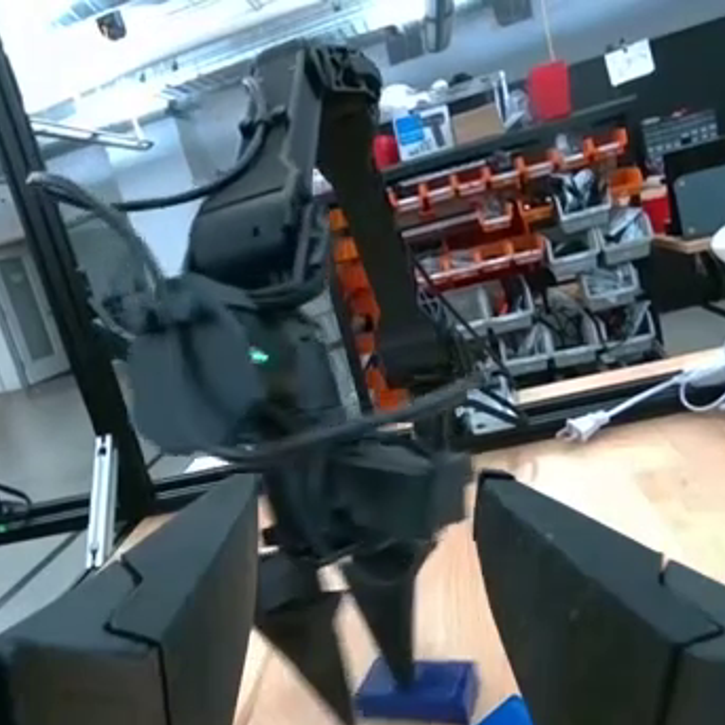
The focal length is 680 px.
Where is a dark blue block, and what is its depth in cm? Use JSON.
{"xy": [438, 698], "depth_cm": 36.3}
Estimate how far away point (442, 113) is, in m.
2.201
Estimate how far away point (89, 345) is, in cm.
76.2
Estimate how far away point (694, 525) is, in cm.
47.5
